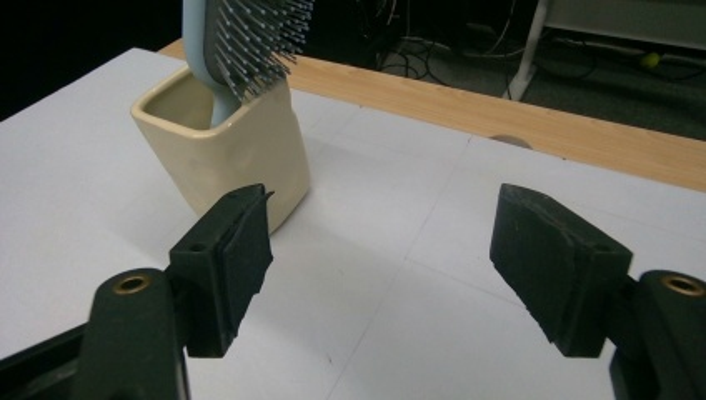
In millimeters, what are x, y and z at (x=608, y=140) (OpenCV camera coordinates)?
(246, -57, 345)

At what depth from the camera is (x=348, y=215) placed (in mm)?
289

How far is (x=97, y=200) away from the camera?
0.329 meters

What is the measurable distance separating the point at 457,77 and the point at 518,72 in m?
0.250

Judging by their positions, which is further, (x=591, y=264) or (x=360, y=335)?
(x=360, y=335)

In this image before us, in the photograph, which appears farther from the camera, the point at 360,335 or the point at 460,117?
the point at 460,117

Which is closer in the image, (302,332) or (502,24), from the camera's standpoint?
(302,332)

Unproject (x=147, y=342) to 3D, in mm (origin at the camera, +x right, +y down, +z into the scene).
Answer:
(-30, 21, 52)

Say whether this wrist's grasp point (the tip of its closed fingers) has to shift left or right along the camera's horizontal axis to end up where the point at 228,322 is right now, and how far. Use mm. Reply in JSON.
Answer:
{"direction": "left", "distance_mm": 34}

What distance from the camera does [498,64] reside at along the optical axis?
1639 mm

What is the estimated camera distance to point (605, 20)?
129.2 centimetres

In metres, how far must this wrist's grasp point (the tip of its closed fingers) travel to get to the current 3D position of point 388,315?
0.137

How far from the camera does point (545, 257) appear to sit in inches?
3.14

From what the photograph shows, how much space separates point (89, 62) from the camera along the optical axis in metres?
0.995

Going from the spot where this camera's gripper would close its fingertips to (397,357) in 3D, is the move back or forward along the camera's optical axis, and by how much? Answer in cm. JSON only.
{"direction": "forward", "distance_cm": 10.1}

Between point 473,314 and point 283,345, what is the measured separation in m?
0.120

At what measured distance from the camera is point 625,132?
351 millimetres

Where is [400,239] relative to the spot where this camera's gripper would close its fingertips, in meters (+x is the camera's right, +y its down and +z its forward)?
(0.027, 0.023, 0.156)

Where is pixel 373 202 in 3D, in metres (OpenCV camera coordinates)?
(0.017, 0.002, 0.295)

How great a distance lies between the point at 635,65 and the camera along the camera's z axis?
156.0cm

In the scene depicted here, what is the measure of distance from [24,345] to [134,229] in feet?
0.333

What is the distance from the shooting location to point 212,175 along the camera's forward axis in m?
0.219

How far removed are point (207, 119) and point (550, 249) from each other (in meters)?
0.266

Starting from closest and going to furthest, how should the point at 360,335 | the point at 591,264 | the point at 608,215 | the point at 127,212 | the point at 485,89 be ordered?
the point at 591,264 → the point at 360,335 → the point at 608,215 → the point at 127,212 → the point at 485,89

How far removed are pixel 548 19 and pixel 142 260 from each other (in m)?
1.600

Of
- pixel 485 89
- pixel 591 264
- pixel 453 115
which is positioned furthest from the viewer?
pixel 485 89

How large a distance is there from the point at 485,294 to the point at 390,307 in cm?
6.2
